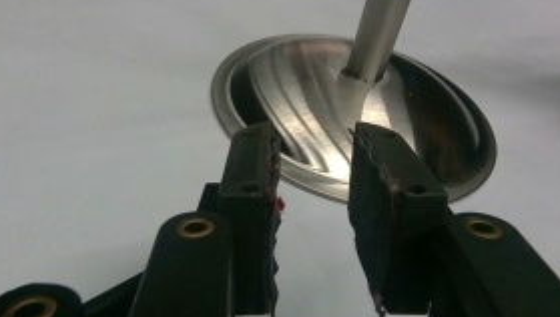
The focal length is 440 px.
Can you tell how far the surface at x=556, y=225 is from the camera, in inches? 7.3 inches
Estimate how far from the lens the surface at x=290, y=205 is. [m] 0.167 metres
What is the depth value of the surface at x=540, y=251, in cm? 17.1 centimetres
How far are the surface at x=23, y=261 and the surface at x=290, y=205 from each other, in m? 0.091 metres
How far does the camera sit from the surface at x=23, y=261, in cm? 13.1 centimetres
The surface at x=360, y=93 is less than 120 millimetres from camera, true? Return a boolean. false
